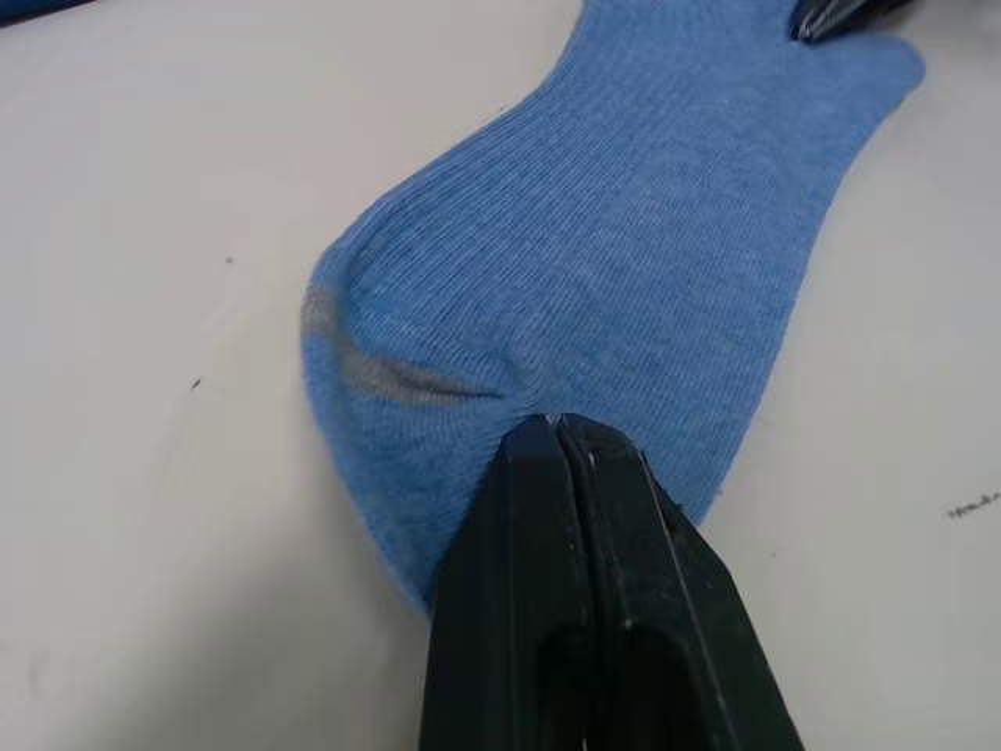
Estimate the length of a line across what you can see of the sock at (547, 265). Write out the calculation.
Real size ≈ 7.7 cm
Edges: (393, 189), (767, 374)
Apparent size = sqrt((767 - 393)^2 + (374 - 189)^2) = 417 px
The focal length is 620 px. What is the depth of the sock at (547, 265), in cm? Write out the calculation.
Depth = focal length * real size / apparent size = 620 * 7.7 / 417 = 11.4 cm
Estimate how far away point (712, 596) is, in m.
0.061
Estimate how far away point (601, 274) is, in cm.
11.5
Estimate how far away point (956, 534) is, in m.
0.101
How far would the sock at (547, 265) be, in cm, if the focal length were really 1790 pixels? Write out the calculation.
Depth = focal length * real size / apparent size = 1790 * 7.7 / 417 = 33.1 cm
